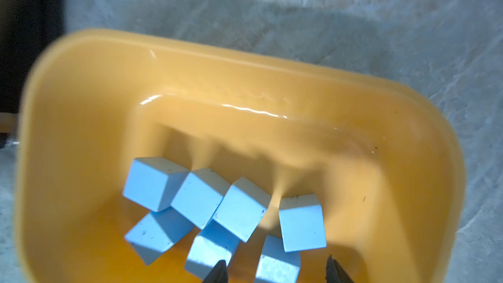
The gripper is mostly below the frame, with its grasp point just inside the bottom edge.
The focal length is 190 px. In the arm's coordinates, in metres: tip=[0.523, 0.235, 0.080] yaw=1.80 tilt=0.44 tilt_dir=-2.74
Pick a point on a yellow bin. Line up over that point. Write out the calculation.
Yellow bin: pixel (87, 84)
Spot straight below the gripper: (279, 223)
Error right in the picture ≈ -0.138 m
Error up in the picture ≈ 0.101 m
Picture right, in the arm's axes = (cos(yaw), sin(yaw)) = (cos(1.80), sin(1.80)) = (-0.227, 0.974)
Picture up, in the arm's axes = (-sin(yaw), cos(yaw)) = (-0.974, -0.227)
Move = error right · picture right + error up · picture up = -0.138 · (-0.227, 0.974) + 0.101 · (-0.974, -0.227) = (-0.067, -0.157) m
Target = tip + move = (0.523, 0.235) + (-0.067, -0.157) = (0.456, 0.078) m
Distance to move = √((-0.067)² + (-0.157)²) = 0.171 m
Lined up before the move (within 0.02 m)? 0.171 ≥ 0.02, so no
